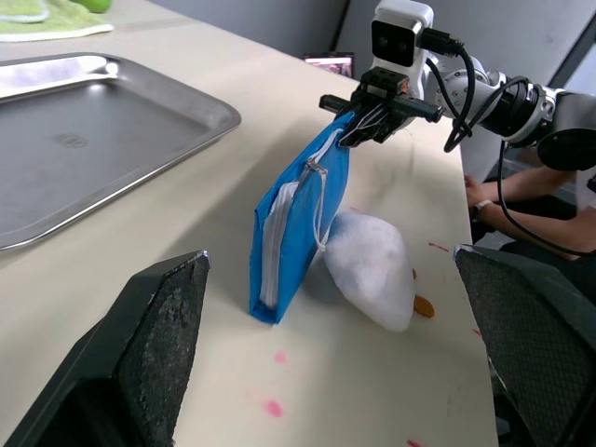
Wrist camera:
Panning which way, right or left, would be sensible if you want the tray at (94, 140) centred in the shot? Left
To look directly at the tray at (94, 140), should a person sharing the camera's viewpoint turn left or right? Left
